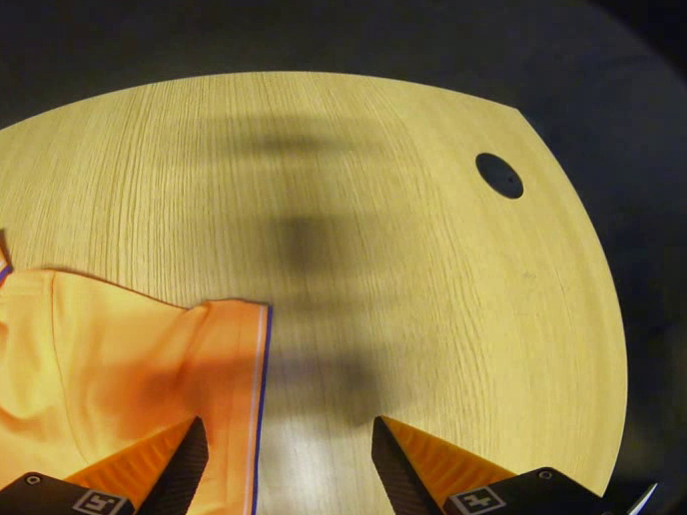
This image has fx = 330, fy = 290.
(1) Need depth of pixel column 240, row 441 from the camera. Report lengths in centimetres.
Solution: 13.0 cm
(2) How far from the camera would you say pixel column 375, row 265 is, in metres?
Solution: 0.193 m
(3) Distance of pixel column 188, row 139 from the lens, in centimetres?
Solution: 20.1 cm
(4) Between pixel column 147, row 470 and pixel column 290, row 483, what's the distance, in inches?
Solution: 3.4 in
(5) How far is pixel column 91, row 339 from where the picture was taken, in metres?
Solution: 0.130 m
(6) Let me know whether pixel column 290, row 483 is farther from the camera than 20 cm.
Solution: no
